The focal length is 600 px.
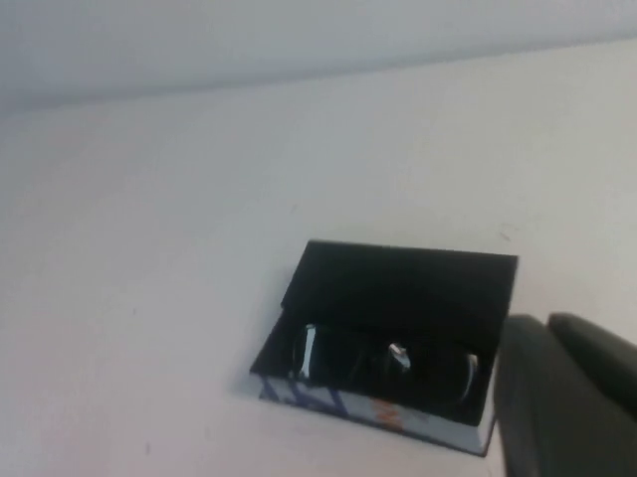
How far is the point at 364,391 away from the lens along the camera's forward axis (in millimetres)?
388

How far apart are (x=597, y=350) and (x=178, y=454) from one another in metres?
0.386

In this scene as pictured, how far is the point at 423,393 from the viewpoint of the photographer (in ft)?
1.231

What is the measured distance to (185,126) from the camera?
0.775m

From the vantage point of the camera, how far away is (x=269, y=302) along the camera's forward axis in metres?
0.515

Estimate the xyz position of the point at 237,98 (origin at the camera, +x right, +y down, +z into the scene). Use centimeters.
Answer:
(-9.6, -19.3, 79.1)

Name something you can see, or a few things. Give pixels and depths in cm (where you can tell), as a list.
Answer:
- case (397, 282): 43.6 cm
- glasses (387, 360)

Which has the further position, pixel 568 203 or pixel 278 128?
pixel 278 128

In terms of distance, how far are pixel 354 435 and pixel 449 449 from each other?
0.206ft

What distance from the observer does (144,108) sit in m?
0.843

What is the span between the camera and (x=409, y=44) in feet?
2.346

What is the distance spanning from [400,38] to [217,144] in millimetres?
251

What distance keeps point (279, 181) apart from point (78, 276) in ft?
0.748

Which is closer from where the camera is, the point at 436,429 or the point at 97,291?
the point at 436,429

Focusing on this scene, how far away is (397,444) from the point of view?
0.394 m

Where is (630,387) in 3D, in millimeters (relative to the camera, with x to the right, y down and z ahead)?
(48, 21, 90)

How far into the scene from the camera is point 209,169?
688 mm

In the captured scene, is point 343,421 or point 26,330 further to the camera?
point 26,330
